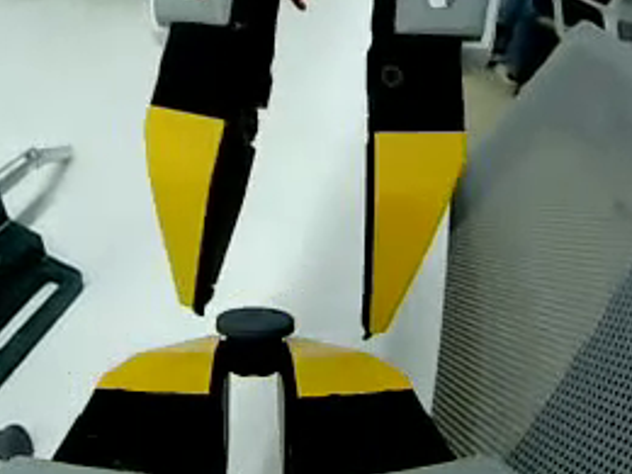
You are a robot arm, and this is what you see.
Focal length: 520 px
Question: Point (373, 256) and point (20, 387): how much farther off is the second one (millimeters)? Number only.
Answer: 82

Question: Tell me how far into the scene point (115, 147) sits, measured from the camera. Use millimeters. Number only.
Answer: 347

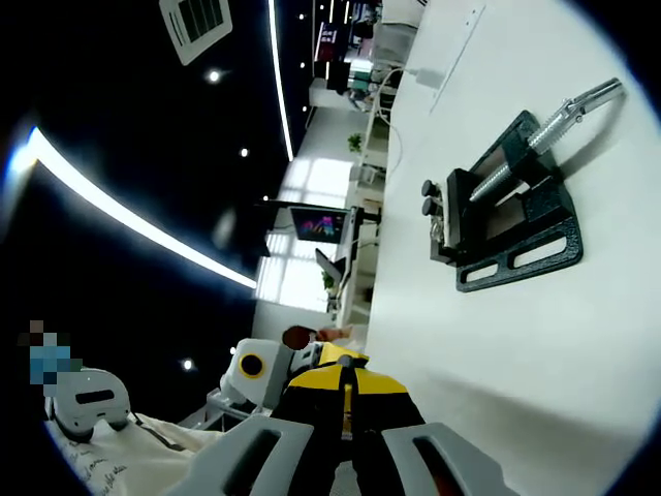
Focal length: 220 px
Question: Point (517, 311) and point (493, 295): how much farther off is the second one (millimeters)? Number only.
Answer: 35

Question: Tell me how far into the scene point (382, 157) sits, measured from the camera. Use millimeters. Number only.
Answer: 3573

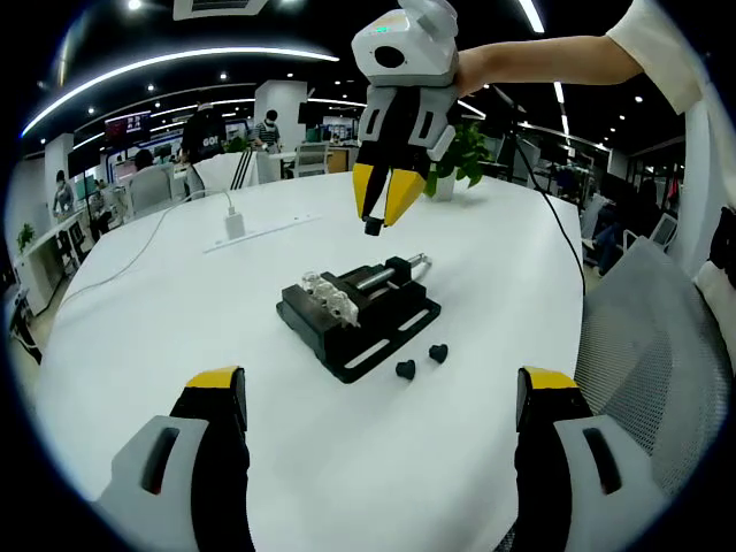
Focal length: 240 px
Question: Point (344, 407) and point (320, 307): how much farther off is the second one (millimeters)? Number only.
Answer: 42

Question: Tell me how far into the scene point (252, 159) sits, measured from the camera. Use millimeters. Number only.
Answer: 1007

